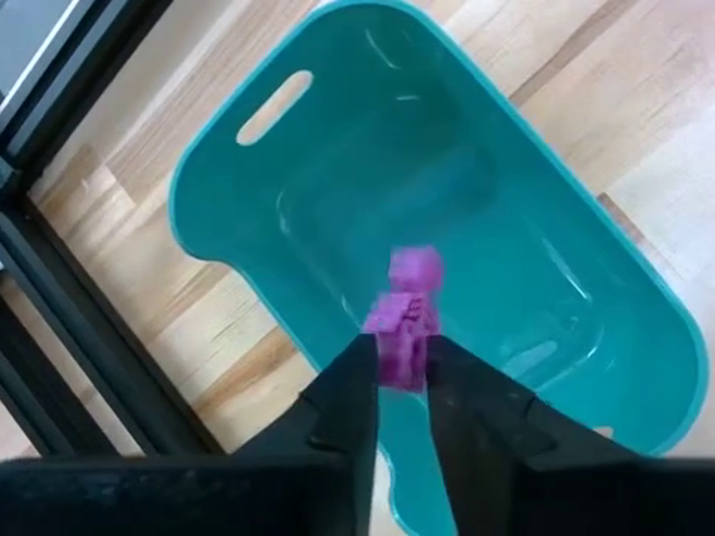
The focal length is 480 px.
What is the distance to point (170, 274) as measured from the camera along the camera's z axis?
0.756ft

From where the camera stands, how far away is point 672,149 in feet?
0.551

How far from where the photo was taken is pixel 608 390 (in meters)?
0.163

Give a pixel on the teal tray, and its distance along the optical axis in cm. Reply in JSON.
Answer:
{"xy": [323, 164], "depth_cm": 19.8}

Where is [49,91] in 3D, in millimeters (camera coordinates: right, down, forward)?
(-140, -80, 218)

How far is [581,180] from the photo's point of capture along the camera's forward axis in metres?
0.177

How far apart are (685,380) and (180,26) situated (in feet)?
0.763

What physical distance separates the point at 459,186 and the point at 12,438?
27.6 cm

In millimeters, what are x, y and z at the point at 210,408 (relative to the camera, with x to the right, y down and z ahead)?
(-71, 68, 232)

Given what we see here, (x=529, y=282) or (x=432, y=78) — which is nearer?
(x=432, y=78)

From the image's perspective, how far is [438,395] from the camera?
3.59 inches

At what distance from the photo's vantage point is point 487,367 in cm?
8.8

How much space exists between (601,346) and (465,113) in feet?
0.322

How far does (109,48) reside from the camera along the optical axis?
8.44 inches

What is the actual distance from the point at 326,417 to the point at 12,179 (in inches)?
9.05

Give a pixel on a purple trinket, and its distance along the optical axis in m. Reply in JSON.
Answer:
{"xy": [402, 316], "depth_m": 0.105}

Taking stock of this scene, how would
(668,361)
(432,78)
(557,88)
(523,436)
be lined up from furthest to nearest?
(557,88)
(432,78)
(668,361)
(523,436)

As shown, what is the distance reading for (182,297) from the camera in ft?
0.754

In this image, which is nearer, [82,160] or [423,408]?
[423,408]
